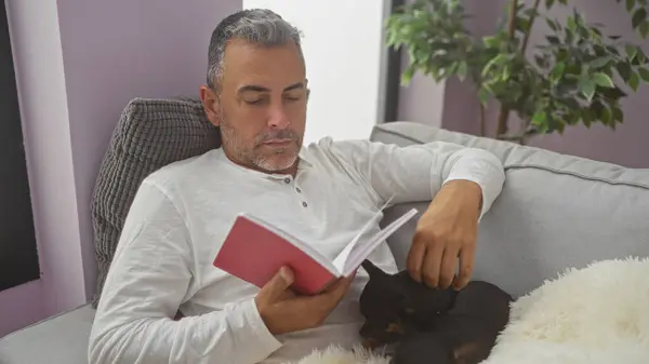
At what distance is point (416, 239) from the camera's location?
3.43 ft

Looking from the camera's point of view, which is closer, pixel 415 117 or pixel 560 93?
pixel 560 93

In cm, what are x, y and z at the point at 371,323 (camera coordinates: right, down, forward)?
(8, 25, 104)

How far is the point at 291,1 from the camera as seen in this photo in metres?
2.12

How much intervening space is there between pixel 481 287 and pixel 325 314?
305mm

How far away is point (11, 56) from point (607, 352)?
47.4 inches

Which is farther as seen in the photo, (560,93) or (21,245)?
(560,93)

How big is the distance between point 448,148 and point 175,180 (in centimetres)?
62

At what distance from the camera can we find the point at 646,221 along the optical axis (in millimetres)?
1083

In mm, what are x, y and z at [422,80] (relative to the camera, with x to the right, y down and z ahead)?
(400, -415, 2391)

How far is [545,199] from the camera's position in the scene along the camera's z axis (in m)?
1.18

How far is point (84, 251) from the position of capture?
1.24 meters

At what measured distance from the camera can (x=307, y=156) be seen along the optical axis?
1262 millimetres

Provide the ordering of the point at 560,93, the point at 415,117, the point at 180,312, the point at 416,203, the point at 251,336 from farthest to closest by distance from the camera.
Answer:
the point at 415,117 → the point at 560,93 → the point at 416,203 → the point at 180,312 → the point at 251,336

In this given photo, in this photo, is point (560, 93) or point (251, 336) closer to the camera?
point (251, 336)

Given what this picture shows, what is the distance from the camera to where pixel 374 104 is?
244cm

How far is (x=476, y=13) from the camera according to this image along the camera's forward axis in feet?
7.86

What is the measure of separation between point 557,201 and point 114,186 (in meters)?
0.88

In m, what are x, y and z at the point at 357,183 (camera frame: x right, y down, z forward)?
(0.07, 0.00, 1.29)

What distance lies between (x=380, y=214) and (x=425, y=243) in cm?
10

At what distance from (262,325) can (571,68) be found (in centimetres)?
126

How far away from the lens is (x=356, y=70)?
2420 mm

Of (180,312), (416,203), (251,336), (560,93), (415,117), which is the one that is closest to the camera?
(251,336)
